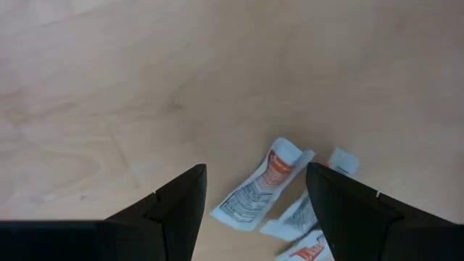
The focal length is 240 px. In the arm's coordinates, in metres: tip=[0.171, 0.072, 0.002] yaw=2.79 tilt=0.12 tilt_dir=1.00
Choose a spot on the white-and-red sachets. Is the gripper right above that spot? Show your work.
White-and-red sachets: pixel (255, 192)
Going straight down, the gripper lands at: (254, 159)
Error right in the picture ~ 0.001 m
Error up in the picture ~ -0.020 m
Picture right, in the arm's axes = (cos(yaw), sin(yaw)) = (cos(2.79), sin(2.79)) = (-0.939, 0.344)
Picture up, in the arm's axes = (-sin(yaw), cos(yaw)) = (-0.344, -0.939)
Move = error right * picture right + error up * picture up = 0.001 * (-0.939, 0.344) + (-0.020) * (-0.344, -0.939) = (0.006, 0.019) m
Target = tip + move = (0.171, 0.072) + (0.006, 0.019) = (0.177, 0.091) m
Length of the move = sqrt(0.006**2 + 0.019**2) = 0.01992 m
Lined up (within 0.02 m)? 0.01992 < 0.02, so yes
